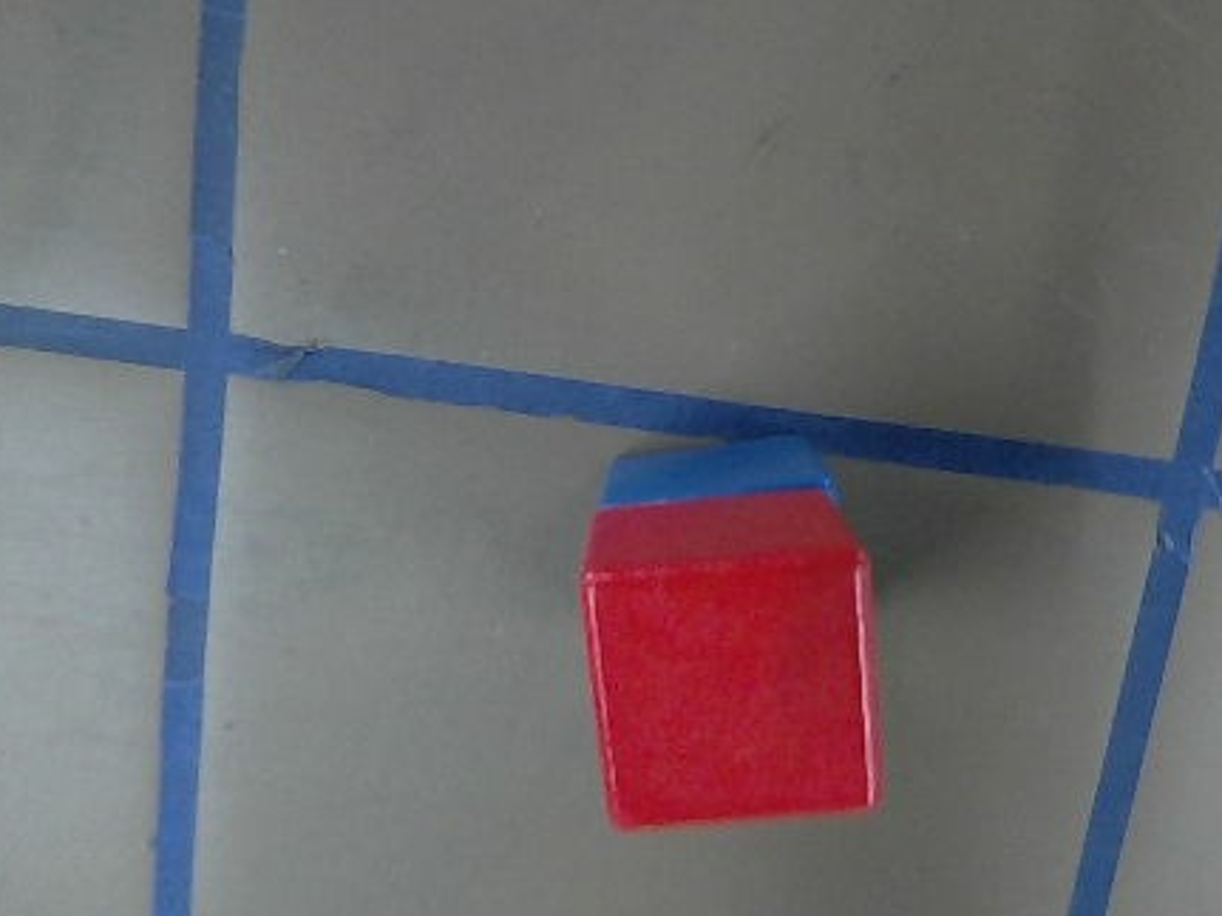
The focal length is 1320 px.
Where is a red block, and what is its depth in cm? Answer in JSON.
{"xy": [727, 602], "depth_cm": 22.5}
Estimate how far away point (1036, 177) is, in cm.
30.3
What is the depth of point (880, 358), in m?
0.312
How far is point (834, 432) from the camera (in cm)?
31.6
